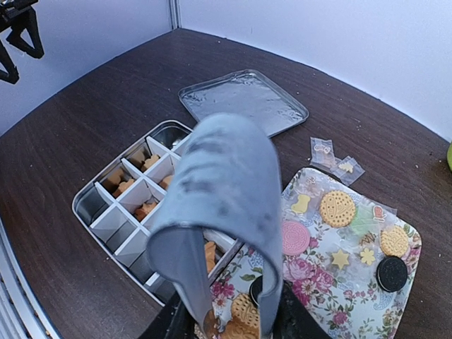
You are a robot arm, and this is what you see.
Input: Which direction, right or left, do you sweep the golden cookie @ (394, 244) to get it farther from the gripper, as the camera sees it?
Output: right
Input: Which direction, left or right, in the image should the golden cookie @ (394, 244) be carried to place it onto the pink cookie @ (295, 233)?
Output: left
